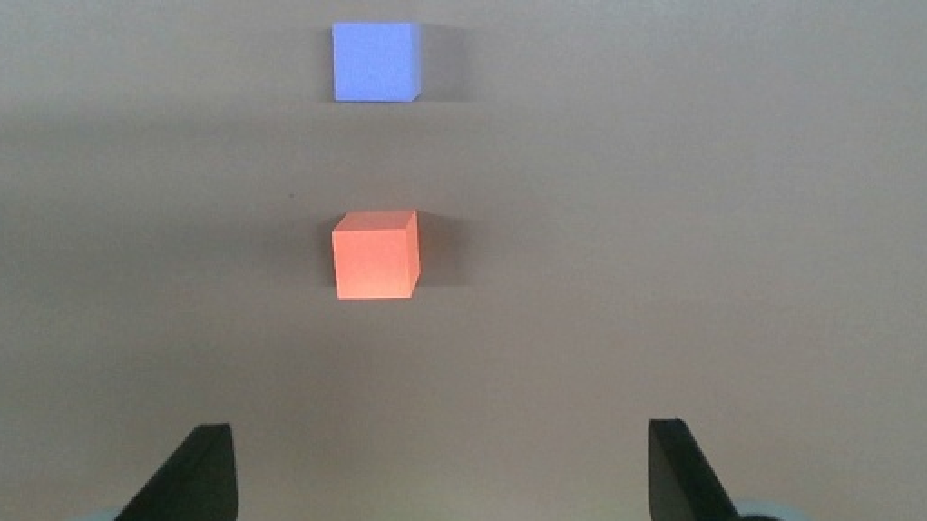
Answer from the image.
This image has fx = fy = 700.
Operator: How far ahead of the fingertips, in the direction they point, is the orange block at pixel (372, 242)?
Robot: 41.3 cm
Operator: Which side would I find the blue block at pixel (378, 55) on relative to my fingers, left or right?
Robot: Left
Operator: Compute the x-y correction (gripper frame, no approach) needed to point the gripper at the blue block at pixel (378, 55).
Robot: 7.0 cm left, 10.9 cm up
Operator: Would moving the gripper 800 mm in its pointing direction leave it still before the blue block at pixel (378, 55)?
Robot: No
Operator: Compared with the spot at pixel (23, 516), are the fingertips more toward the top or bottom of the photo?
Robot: Top
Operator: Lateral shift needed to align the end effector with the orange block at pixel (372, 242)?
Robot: 8.1 cm left
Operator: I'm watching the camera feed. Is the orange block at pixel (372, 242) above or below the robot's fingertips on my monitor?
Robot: Above
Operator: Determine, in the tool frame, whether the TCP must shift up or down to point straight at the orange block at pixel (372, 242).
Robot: Down
